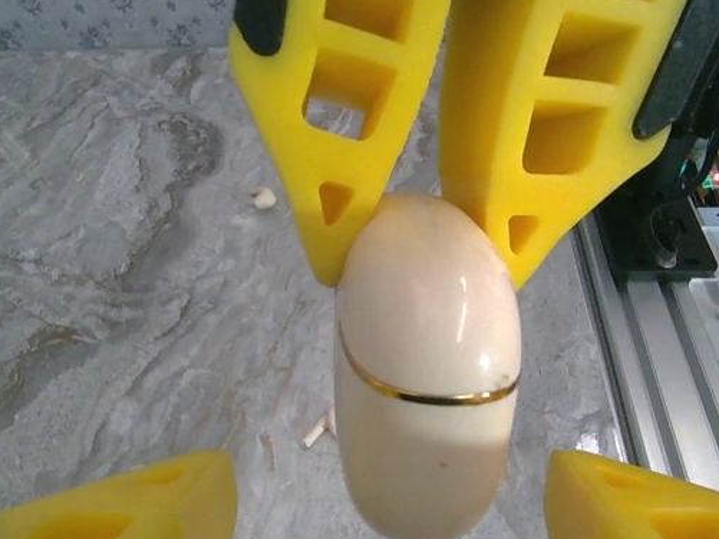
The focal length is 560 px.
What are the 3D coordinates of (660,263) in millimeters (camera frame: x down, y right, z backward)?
(-4, 206, -379)

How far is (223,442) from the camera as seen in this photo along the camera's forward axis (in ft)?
1.057

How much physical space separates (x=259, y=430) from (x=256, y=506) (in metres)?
0.043

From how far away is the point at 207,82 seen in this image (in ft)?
1.903

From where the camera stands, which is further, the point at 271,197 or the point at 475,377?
the point at 271,197

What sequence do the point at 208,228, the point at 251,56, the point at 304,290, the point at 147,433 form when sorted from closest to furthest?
the point at 251,56 < the point at 147,433 < the point at 304,290 < the point at 208,228

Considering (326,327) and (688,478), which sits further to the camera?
(326,327)

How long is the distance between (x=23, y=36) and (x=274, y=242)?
1.766 ft

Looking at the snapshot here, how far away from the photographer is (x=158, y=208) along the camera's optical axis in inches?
17.97

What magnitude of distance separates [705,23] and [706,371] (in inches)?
12.45

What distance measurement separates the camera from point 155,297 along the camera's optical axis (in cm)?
39.6

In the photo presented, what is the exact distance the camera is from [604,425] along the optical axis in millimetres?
317

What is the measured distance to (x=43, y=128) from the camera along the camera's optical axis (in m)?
0.539

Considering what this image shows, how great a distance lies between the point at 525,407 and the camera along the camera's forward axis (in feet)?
1.075

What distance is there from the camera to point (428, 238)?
85 mm

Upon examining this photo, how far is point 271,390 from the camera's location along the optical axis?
343mm

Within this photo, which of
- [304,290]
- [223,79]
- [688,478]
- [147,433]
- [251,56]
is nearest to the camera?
[251,56]

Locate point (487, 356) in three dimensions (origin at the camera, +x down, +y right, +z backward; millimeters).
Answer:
(12, 18, -78)

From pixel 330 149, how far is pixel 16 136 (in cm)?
56.2

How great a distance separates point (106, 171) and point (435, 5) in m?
0.481

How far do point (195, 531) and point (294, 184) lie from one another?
5.1 centimetres

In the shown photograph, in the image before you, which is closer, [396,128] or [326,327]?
[396,128]

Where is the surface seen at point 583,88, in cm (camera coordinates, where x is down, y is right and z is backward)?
(-2.7, 3.4, -8.4)
